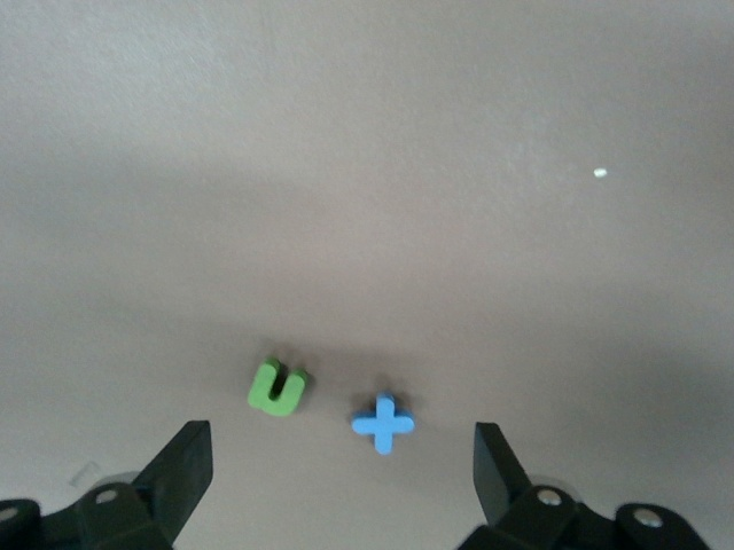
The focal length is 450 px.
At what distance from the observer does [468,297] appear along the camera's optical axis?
0.209 metres

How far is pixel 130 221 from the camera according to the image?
0.203 m

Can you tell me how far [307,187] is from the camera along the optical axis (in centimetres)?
19.9

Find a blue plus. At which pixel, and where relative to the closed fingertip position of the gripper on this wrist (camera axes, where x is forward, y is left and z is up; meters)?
[383, 422], offset (0.050, -0.017, -0.007)

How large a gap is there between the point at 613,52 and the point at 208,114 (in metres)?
0.174

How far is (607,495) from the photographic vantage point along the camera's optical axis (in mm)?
230

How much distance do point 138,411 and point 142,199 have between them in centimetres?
10.7

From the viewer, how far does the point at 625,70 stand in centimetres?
18.6

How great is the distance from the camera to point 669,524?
0.093 metres

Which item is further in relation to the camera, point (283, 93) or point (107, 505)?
point (283, 93)

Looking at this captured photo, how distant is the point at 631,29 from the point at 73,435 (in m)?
0.323

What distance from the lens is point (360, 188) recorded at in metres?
0.199

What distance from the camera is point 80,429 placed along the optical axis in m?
0.227

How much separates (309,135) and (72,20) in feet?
0.356

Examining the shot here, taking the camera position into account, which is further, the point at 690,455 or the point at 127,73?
the point at 690,455

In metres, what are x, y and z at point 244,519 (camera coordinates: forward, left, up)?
(0.236, 0.067, -0.129)

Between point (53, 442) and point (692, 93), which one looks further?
point (53, 442)

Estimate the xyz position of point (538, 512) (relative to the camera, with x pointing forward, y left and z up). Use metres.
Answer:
(0.099, -0.038, -0.052)
